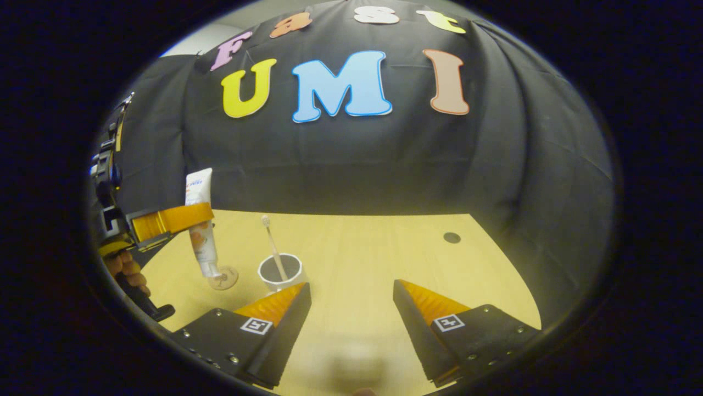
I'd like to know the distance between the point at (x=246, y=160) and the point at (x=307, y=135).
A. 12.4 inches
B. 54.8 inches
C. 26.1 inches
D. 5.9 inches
A
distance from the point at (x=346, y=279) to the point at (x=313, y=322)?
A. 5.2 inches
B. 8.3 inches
A
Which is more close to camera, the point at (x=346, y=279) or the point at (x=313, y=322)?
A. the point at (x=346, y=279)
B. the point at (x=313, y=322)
B
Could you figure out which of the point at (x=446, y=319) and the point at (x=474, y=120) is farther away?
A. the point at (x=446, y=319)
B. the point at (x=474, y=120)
B
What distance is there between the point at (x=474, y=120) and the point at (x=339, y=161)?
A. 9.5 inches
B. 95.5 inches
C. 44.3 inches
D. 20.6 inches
D
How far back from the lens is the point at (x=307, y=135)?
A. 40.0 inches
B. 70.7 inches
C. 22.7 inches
C
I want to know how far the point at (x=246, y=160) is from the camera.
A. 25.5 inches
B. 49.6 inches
A
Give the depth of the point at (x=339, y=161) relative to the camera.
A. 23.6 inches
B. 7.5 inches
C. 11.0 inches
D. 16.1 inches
A
